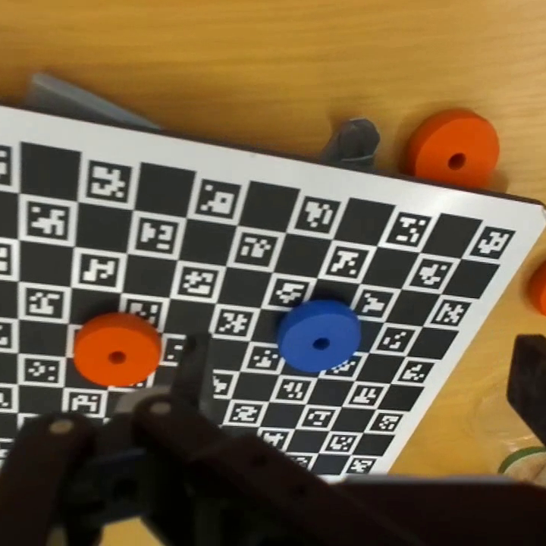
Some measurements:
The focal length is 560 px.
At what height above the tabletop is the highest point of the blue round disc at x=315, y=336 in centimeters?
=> 2.6 centimeters
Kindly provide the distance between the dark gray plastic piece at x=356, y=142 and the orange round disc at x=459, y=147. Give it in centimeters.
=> 4.2 centimeters
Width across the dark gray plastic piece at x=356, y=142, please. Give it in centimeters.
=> 1.9 centimeters
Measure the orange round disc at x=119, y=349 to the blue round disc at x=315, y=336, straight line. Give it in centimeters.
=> 8.5 centimeters
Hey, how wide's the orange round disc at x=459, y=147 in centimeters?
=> 3.7 centimeters
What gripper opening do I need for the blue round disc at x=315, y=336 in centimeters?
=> 3.7 centimeters
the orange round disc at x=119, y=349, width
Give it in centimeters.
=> 3.6 centimeters
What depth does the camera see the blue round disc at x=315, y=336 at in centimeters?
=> 24.5 centimeters
